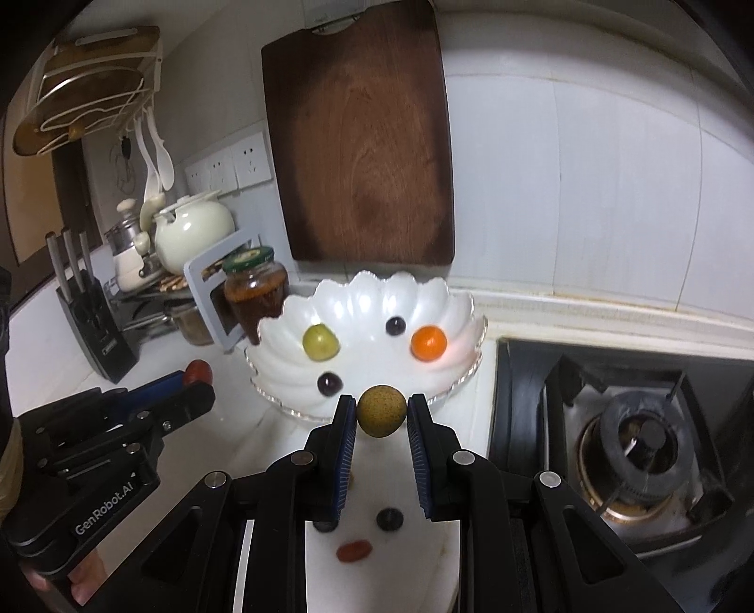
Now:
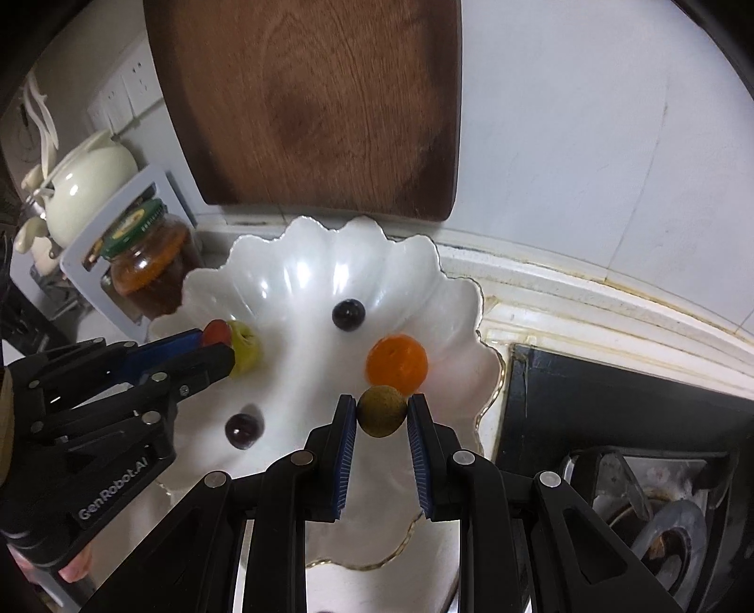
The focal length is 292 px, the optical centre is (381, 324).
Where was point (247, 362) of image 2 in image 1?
[330, 350]
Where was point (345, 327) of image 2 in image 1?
[394, 333]
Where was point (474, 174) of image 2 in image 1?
[464, 240]
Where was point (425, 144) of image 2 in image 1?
[437, 223]
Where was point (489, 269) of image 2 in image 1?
[479, 297]
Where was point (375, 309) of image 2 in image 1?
[412, 322]
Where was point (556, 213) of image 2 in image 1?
[512, 256]
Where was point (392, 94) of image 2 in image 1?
[421, 198]
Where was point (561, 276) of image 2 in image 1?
[524, 295]
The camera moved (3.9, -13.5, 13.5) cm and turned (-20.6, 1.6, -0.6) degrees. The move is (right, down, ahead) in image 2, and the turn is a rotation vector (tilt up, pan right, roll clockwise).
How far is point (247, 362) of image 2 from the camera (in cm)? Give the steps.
Same point in image 1: (330, 350)
Lens distortion: too large to triangulate
Estimated depth ≈ 22.3 cm
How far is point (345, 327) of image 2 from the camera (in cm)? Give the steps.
Same point in image 1: (394, 333)
Lens distortion: small
Without the rotation = (394, 333) rotated by (20.6, -1.6, 0.6) degrees = (387, 225)
Parallax in y = 225 - 327 = -102 px
Pixels from centre = 225 - 324 = -99 px
Depth = (focal length · move down - pixels from centre · move ahead) / parallax = (292 · (-13.5) - (-99) · 13.5) / (-102) = (-3942 - (-1336.5)) / (-102) = -2605.5 / (-102) = 25.5 cm
